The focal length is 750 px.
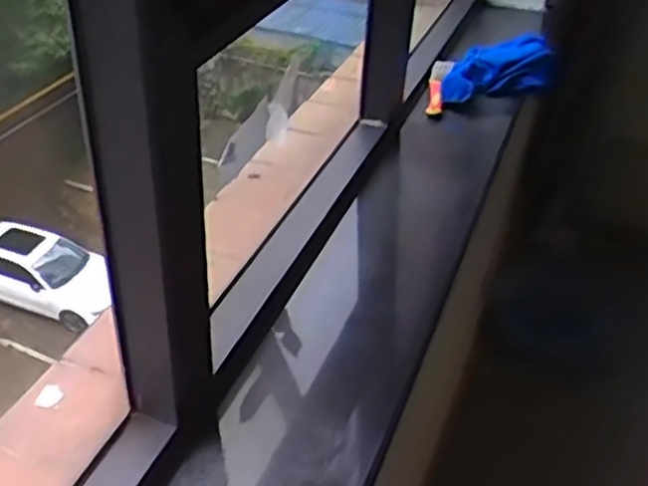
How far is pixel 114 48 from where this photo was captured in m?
0.417

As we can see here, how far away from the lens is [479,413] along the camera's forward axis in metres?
2.387

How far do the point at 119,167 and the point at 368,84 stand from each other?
59.2 centimetres

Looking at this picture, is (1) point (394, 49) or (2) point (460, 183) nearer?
(1) point (394, 49)

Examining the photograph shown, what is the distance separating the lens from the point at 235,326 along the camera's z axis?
1.067 metres

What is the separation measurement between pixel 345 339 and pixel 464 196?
1.958ft

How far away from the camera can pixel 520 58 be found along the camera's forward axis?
1.257 metres

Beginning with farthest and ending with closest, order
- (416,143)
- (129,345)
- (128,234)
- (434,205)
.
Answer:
(434,205)
(416,143)
(129,345)
(128,234)

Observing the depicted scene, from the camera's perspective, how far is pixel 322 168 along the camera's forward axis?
39.39 inches

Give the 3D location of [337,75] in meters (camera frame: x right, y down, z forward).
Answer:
(0.023, -0.278, 1.241)

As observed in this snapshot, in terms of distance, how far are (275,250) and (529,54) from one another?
56.5 centimetres

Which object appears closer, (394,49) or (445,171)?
(394,49)

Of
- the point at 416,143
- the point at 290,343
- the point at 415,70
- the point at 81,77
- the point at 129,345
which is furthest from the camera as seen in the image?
the point at 415,70

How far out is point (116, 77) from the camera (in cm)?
42.9

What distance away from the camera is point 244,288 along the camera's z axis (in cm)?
105.4

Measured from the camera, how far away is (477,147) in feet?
3.872

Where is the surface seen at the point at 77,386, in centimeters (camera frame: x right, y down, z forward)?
(-23.1, 13.5, 69.1)

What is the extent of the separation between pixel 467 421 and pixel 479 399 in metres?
0.085

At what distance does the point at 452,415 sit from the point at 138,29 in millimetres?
2117

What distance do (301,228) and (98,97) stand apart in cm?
59.4

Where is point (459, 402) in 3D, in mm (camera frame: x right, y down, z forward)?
(428, 506, 2384)

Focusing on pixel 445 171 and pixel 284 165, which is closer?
pixel 284 165

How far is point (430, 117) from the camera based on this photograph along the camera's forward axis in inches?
43.36
